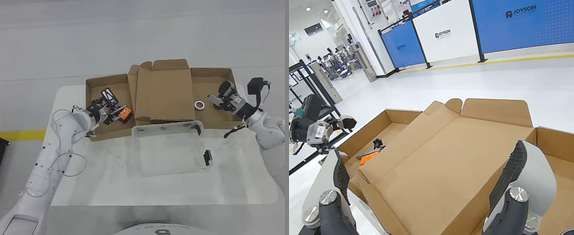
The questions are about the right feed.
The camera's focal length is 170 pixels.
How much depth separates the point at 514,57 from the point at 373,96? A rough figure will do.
The point at 373,96 is more remote from the camera than the point at 514,57 by 4 feet.

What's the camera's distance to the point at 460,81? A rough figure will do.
The depth at the point at 460,81 is 8 feet.

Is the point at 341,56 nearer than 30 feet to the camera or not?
Yep.

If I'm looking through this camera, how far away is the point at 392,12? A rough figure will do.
The point at 392,12 appears at a camera distance of 18 feet.

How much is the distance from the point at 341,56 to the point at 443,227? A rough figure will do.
The Euclidean distance from the point at 341,56 to the point at 443,227 measures 20 feet.

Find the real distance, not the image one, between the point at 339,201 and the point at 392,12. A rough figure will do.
The distance of the point at 339,201 from the point at 392,12 is about 21 feet.

